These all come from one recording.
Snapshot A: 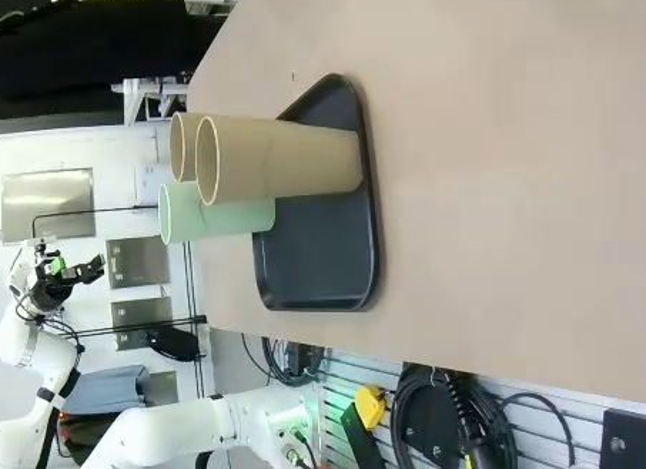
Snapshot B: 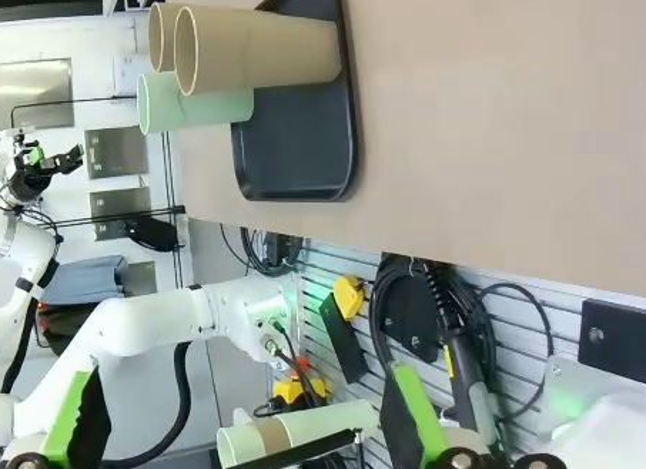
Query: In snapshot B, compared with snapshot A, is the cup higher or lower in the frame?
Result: Higher.
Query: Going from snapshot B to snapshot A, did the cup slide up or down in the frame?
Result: Down.
